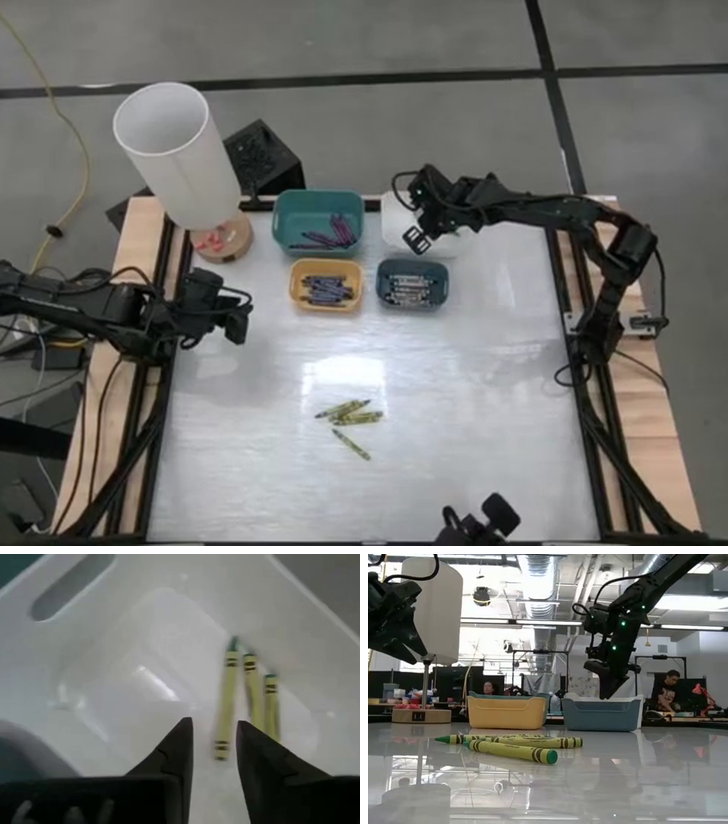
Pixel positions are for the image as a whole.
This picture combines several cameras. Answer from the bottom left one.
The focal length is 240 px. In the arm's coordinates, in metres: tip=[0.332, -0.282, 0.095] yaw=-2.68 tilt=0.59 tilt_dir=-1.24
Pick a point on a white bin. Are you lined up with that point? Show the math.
White bin: at (139, 637)
Where the gripper would land: (198, 737)
Error right in the image ≈ -0.046 m
Error up in the image ≈ 0.073 m
Image right, in the arm's axes = (cos(yaw), sin(yaw)) = (cos(-2.68), sin(-2.68)) = (-0.895, -0.445)
Image up, in the arm's axes = (-sin(yaw), cos(yaw)) = (0.445, -0.895)
Move = error right × image right + error up × image up = -0.046 × (-0.895, -0.445) + 0.073 × (0.445, -0.895) = (0.074, -0.045) m
New position = tip + move = (0.332, -0.282) + (0.074, -0.045) = (0.406, -0.327) m
Length of the move = √(0.074² + (-0.045)²) = 0.087 m
Lined up (within 0.02 m)? 0.087 ≥ 0.02, so no
